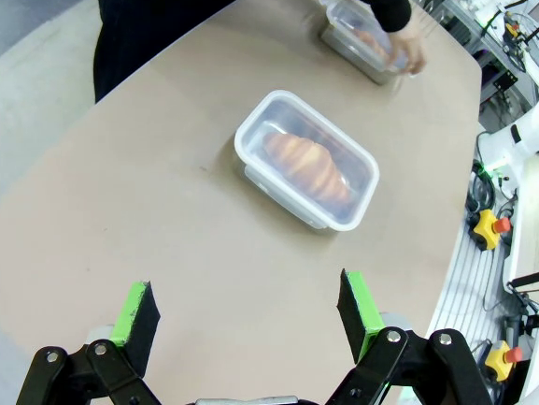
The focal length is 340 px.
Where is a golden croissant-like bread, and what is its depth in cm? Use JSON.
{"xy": [303, 161], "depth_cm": 43.9}
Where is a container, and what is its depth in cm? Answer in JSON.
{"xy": [282, 114], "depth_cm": 45.7}
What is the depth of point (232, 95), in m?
0.494
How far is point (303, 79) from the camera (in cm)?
55.0
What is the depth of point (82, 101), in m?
1.381
